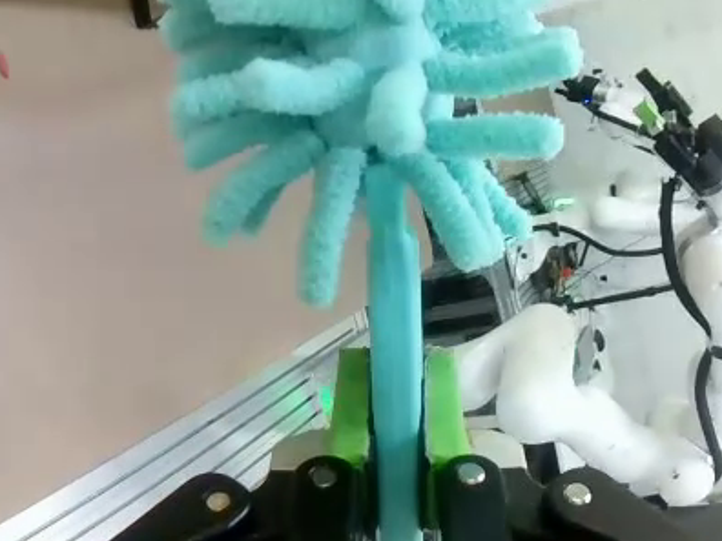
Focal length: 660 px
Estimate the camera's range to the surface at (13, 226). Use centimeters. about 50.9 cm
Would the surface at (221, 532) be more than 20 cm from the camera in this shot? no
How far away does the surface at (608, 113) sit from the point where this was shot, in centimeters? about 196.5 cm
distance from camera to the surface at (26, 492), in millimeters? about 475 mm
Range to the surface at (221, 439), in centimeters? about 68.2 cm
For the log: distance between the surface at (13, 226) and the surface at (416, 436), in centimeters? about 49.2 cm
